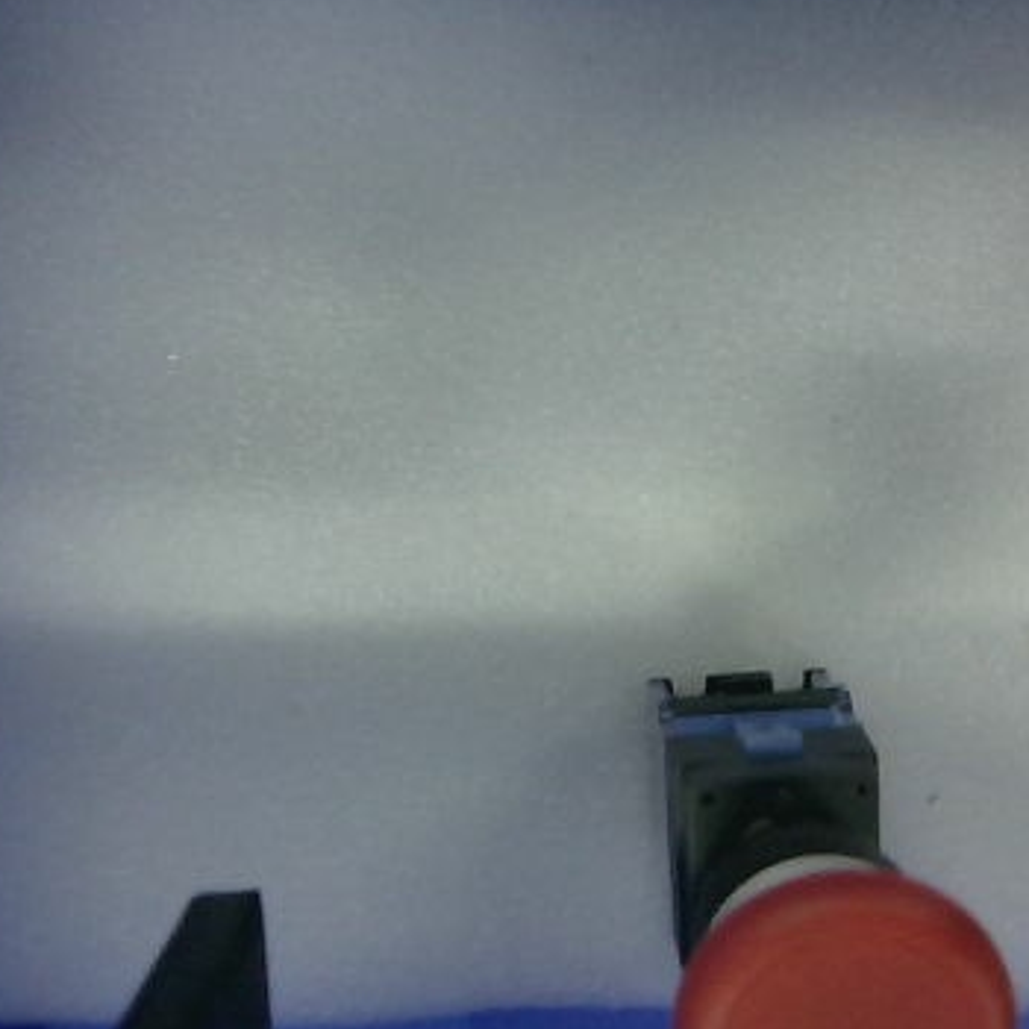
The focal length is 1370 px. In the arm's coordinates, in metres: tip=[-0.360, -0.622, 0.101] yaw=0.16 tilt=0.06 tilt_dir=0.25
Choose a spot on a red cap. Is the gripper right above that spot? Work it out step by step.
Red cap: pixel (845, 998)
Spot straight below the gripper: (646, 819)
Error right in the image ≈ 0.018 m
Error up in the image ≈ -0.006 m
Image right, in the arm's axes = (cos(yaw), sin(yaw)) = (cos(0.16), sin(0.16)) = (0.987, 0.159)
Image up, in the arm's axes = (-sin(yaw), cos(yaw)) = (-0.159, 0.987)
Move = error right · image right + error up · image up = 0.018 · (0.987, 0.159) + (-0.006) · (-0.159, 0.987) = (0.019, -0.003) m
Target = tip + move = (-0.360, -0.622) + (0.019, -0.003) = (-0.341, -0.625) m
Distance to move = √(0.019² + (-0.003)²) = 0.019 m
Lined up (within 0.02 m)? 0.019 < 0.02, so yes
